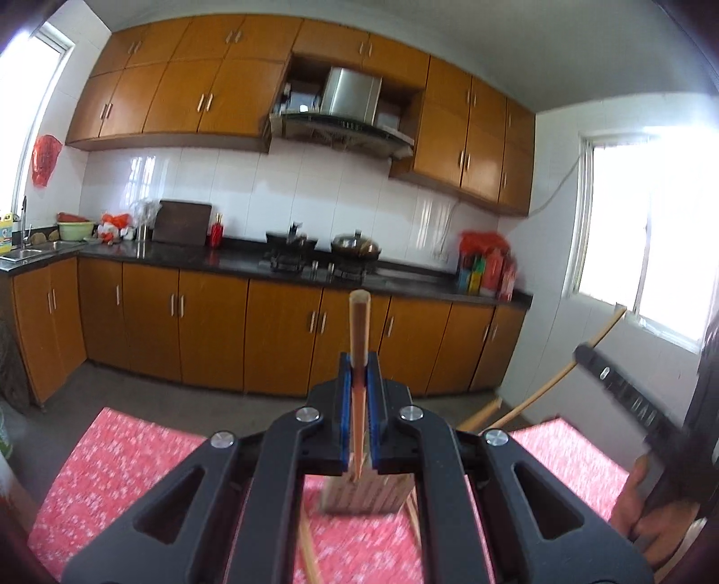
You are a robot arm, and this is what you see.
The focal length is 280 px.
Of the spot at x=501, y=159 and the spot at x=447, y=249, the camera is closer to the spot at x=501, y=159.
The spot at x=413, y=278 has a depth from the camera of 2.04m.
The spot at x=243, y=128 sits 1.25m from the camera.
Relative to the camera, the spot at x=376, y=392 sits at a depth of 0.09m.
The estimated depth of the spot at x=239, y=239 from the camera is 1.74m.
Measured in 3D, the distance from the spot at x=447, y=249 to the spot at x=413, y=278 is 0.43m.
